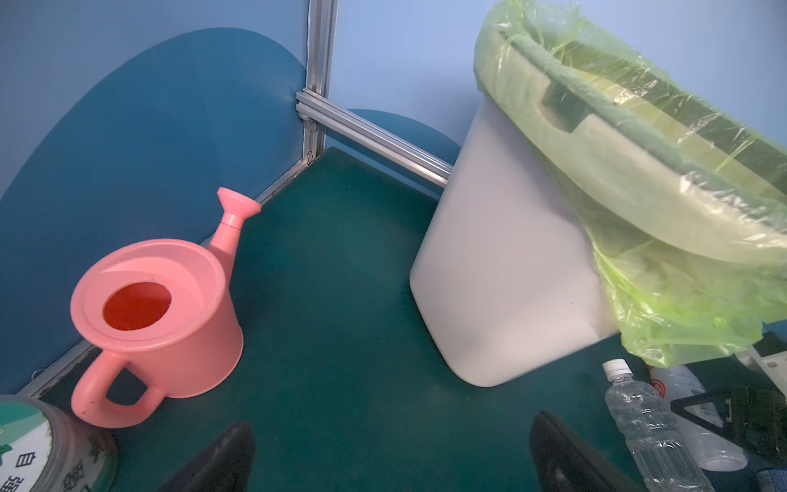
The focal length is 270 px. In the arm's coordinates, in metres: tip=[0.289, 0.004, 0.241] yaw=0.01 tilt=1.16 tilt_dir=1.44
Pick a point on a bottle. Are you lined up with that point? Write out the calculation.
Bottle: pixel (643, 417)
Where the gripper would land if it went straight down: (315, 475)
Offset right in the picture: about 0.402 m
Offset up in the picture: about 0.054 m
Picture right, in the arm's axes = (cos(yaw), sin(yaw)) = (cos(0.01), sin(0.01)) = (1.000, 0.010)
Picture up, in the arm's axes = (-sin(yaw), cos(yaw)) = (-0.010, 1.000)
Move = offset right * picture right + offset up * picture up = 0.402 * (1.000, 0.010) + 0.054 * (-0.010, 1.000) = (0.401, 0.058) m
Goal = tip + move = (0.289, 0.004) + (0.401, 0.058) = (0.690, 0.062) m
Length of the move = sqrt(0.401^2 + 0.058^2) = 0.405 m
Lined up (within 0.02 m)? 0.405 >= 0.02, so no
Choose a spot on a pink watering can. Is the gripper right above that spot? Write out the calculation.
Pink watering can: pixel (151, 303)
Where the gripper would land if it went straight down: (315, 475)
Offset right in the picture: about -0.158 m
Offset up in the picture: about 0.104 m
Picture right, in the arm's axes = (cos(yaw), sin(yaw)) = (cos(0.01), sin(0.01)) = (1.000, 0.010)
Picture up, in the arm's axes = (-sin(yaw), cos(yaw)) = (-0.010, 1.000)
Move = offset right * picture right + offset up * picture up = -0.158 * (1.000, 0.010) + 0.104 * (-0.010, 1.000) = (-0.159, 0.102) m
Goal = tip + move = (0.289, 0.004) + (-0.159, 0.102) = (0.130, 0.106) m
Length of the move = sqrt((-0.159)^2 + 0.102^2) = 0.189 m
Lined up (within 0.02 m)? 0.189 >= 0.02, so no
